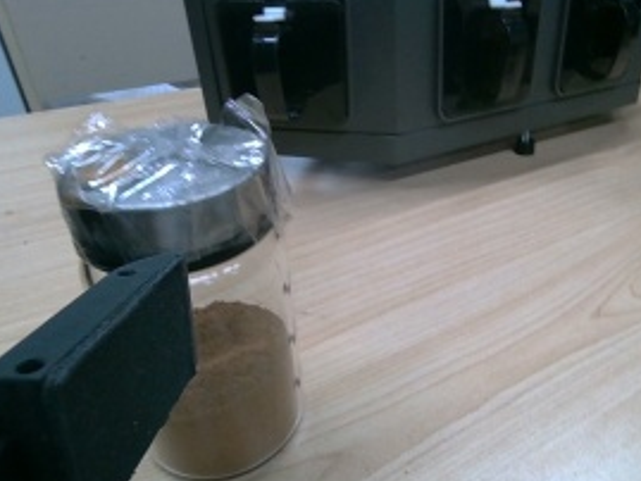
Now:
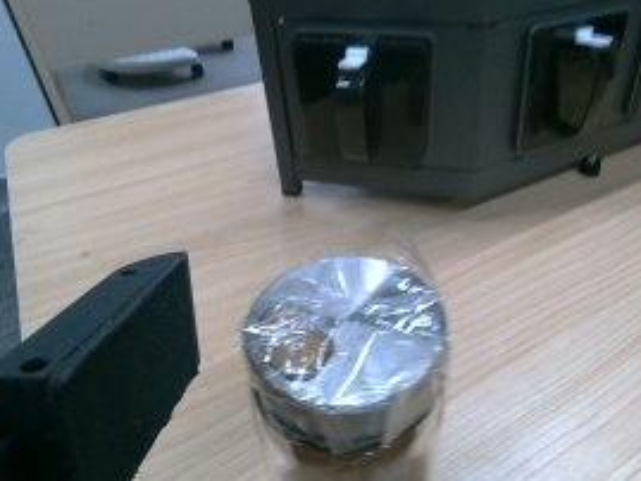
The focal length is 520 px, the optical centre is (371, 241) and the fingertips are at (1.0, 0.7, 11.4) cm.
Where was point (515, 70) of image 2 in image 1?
[431, 32]
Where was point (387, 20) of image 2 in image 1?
out of view
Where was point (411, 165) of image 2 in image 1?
[334, 129]
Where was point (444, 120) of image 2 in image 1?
[364, 82]
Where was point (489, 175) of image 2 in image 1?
[414, 139]
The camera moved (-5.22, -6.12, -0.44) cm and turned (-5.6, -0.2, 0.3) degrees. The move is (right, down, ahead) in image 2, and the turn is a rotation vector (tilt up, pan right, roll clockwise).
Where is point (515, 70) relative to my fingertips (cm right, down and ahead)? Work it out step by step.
In image 1: (431, 32)
Lens distortion: small
With the camera's turn undone = (431, 32) rotated by (5.6, 0.2, -0.3) degrees = (434, -30)
Parallax in y = -30 - 70 = -100 px
Pixels from centre = -30 - 241 = -271 px
Depth = (focal length × move down - pixels from centre × move ahead) / parallax = (520 × (-6.12) - (-271) × (-0.44)) / (-100) = (-3182.4 - 119.24) / (-100) = -3301.64 / (-100) = 33.0 cm
Right of the camera ≈ 9.2 cm
Down from the camera ≈ -11.0 cm
Offset = (right, down, depth) - fingertips = (9.2, -11.0, 33.0) - (1.0, 0.7, 11.4) = (8.2, -11.7, 21.6) cm
Between the fingers? no
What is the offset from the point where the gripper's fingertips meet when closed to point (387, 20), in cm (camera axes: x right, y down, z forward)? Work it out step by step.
In image 1: out of view, so can't triangulate
Estimated depth ≈ 32.0 cm
Right of the camera = (x - centre x) × depth / focal length = (387 - 371) × 32.0 / 520 = 1.0 cm
Down from the camera = (y - centre y) × depth / focal length = (20 - 241) × 32.0 / 520 = -13.6 cm
Offset = (right, down, depth) - fingertips = (1.0, -13.6, 32.0) - (1.0, 0.7, 11.4) = (0.0, -14.3, 20.6) cm
Between the fingers? no
